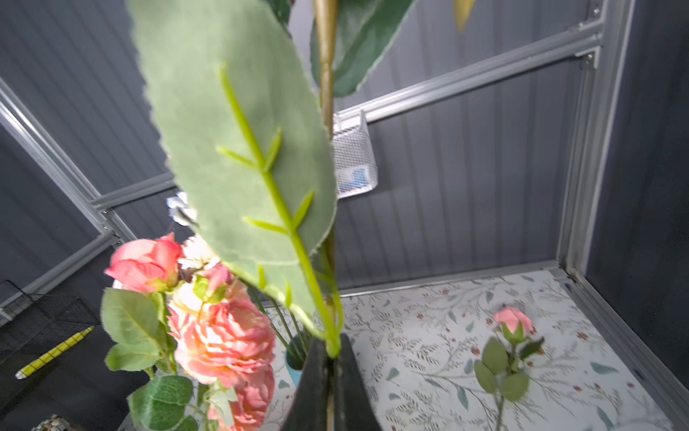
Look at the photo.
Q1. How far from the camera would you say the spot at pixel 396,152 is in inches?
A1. Approx. 20.5 inches.

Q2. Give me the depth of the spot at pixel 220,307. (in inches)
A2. Approx. 8.1 inches.

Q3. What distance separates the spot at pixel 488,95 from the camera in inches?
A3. Approx. 17.3 inches.

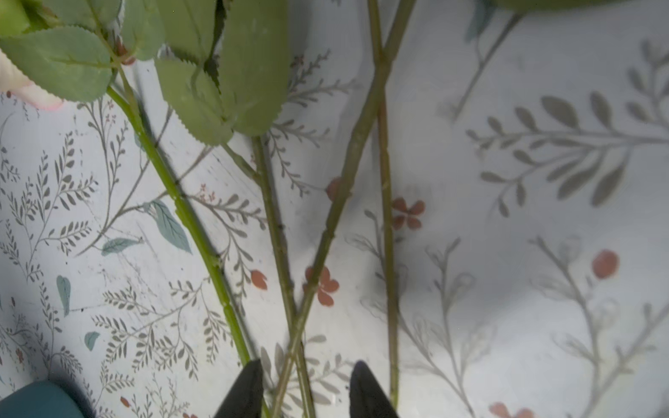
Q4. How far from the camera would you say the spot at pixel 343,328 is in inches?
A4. Approx. 4.7 inches.

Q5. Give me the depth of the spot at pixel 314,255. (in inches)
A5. Approx. 4.7 inches.

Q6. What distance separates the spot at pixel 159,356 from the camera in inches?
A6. Approx. 6.4 inches.

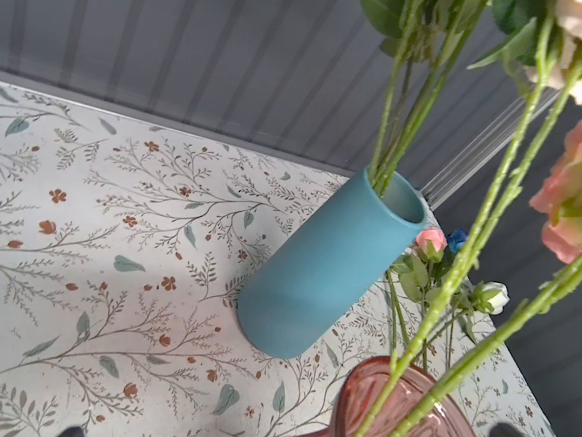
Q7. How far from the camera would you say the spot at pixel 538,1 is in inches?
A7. Approx. 7.8 inches.

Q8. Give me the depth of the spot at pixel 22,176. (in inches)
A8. Approx. 16.0 inches.

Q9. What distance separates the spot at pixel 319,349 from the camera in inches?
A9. Approx. 19.2 inches.

